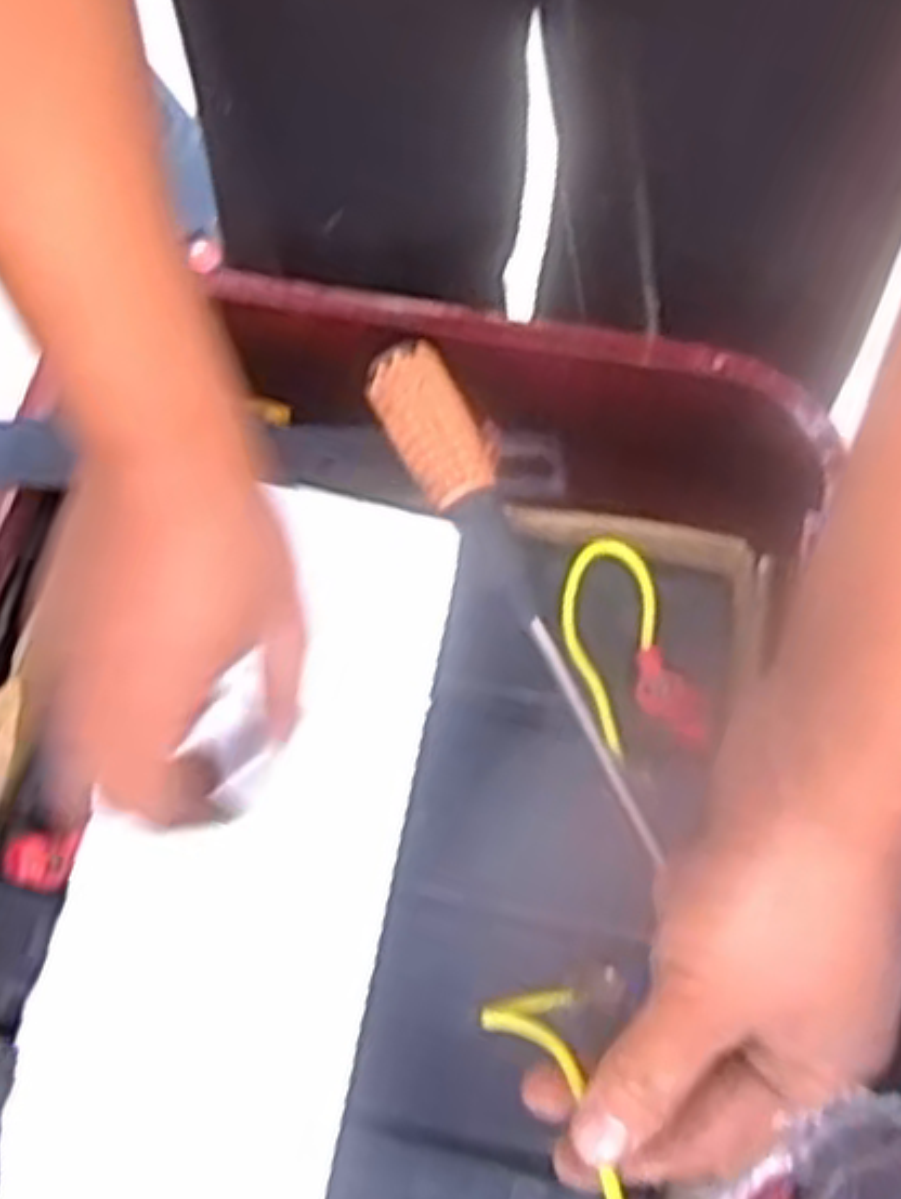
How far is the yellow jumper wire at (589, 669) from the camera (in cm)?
56.8
